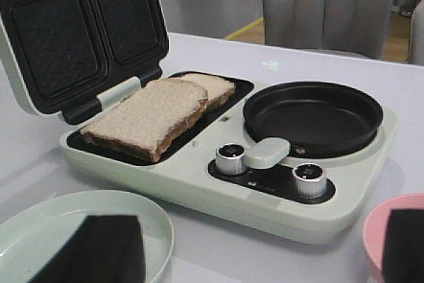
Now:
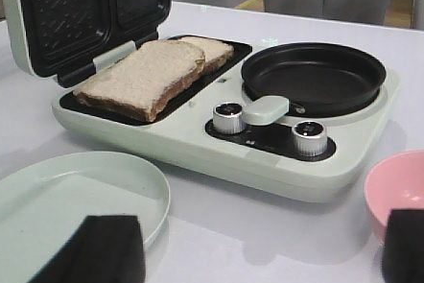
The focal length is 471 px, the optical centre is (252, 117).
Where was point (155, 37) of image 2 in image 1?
[159, 74]
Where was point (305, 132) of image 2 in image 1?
[305, 175]
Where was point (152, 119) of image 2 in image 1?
[156, 159]
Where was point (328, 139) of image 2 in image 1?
[327, 181]
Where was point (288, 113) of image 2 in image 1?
[288, 155]
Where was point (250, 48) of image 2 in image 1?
[252, 85]
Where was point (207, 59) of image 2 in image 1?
[210, 98]
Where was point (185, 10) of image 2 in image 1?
[186, 42]
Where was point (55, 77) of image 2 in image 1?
[59, 114]
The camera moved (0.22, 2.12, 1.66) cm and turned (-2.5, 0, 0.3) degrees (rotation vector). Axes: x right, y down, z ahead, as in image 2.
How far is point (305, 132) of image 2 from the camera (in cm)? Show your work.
Match in image 1: (305, 175)
Lens distortion: small
Without the rotation = (305, 175) rotated by (2.5, 0, -0.3) degrees = (305, 154)
Disparity in y = 154 - 132 = 22 px
Pixels from centre = 154 - 117 = 37 px
Depth = (focal length * move down - pixels from centre * move ahead) / disparity = (471 * 2.12 - 37 * 1.66) / 22 = (998.52 - 61.42) / 22 = 937.1 / 22 = 42.6 cm
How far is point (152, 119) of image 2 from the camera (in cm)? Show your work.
Match in image 1: (156, 159)
Lens distortion: small
Without the rotation = (156, 159) rotated by (2.5, 0, -0.3) degrees = (156, 139)
Disparity in y = 139 - 119 = 20 px
Pixels from centre = 139 - 117 = 22 px
Depth = (focal length * move down - pixels from centre * move ahead) / disparity = (471 * 2.12 - 22 * 1.66) / 20 = (998.52 - 36.52) / 20 = 962 / 20 = 48.1 cm
